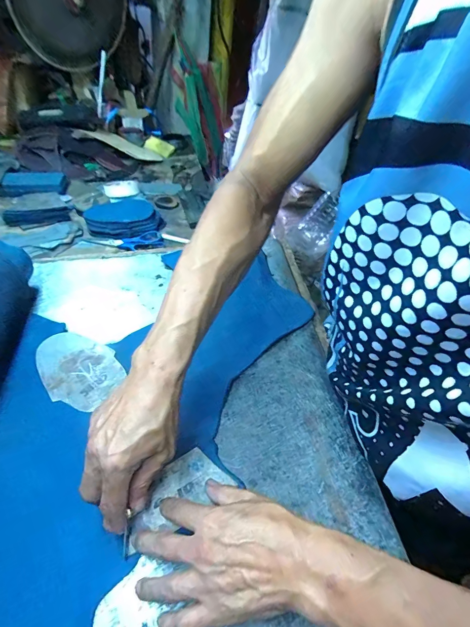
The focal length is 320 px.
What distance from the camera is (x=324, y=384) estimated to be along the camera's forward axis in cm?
42.9

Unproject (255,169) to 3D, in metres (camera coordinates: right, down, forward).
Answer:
(0.020, -0.141, 0.314)

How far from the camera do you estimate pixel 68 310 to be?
49.8cm

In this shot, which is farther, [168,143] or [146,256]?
[168,143]

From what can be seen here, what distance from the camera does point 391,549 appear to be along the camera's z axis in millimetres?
315

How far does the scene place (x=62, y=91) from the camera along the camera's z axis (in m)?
1.075

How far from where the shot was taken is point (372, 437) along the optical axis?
331 mm

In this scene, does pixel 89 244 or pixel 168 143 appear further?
pixel 168 143

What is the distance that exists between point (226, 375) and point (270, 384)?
6.1cm

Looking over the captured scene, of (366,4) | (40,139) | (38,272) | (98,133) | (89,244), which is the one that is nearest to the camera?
(366,4)

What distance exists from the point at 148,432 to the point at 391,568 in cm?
20.1

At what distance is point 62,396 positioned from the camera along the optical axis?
1.328 ft

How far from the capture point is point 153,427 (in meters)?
0.282

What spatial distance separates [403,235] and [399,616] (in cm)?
23.5

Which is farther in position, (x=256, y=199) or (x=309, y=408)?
(x=309, y=408)

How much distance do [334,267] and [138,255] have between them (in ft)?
1.376

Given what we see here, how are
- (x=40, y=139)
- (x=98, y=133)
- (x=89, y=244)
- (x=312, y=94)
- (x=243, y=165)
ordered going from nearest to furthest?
(x=312, y=94), (x=243, y=165), (x=89, y=244), (x=40, y=139), (x=98, y=133)

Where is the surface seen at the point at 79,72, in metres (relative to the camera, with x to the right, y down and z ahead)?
(-0.498, -0.771, 1.034)

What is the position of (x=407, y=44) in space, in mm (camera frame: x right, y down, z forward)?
(95, -149, 179)

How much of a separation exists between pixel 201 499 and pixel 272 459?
3.49 inches

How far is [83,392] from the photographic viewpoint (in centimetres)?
41.1

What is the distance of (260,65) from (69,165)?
1.499m

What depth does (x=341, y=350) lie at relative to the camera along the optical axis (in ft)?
1.130
